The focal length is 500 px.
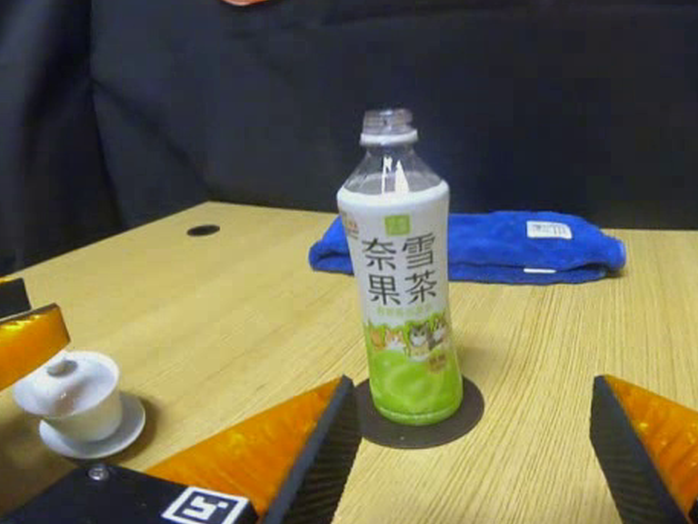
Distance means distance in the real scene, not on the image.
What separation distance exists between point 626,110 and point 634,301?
0.209m

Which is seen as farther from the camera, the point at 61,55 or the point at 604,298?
the point at 61,55

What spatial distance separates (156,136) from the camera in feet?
2.544

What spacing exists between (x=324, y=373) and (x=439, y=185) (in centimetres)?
18.5

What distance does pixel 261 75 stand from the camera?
0.611 m

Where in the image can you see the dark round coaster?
(465, 414)

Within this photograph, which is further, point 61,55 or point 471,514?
point 61,55

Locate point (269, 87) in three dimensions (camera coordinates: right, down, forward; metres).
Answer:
(-0.116, -0.257, 0.614)

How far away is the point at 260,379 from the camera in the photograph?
33.4 cm

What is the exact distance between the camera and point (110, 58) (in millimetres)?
771

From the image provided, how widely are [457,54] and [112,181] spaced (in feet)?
2.334

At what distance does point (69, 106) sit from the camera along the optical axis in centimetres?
77.5

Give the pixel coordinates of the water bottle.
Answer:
(399, 286)

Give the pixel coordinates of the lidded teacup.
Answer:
(74, 390)

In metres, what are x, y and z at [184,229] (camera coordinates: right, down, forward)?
(-0.244, -0.043, 0.688)

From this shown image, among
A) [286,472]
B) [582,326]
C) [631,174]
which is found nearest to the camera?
[286,472]

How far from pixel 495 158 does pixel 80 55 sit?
80.7cm

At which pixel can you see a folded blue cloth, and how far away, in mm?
[480,245], 448 mm

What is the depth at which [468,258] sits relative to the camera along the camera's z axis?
1.483 feet

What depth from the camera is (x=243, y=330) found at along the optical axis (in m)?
0.403

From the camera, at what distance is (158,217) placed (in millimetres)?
835
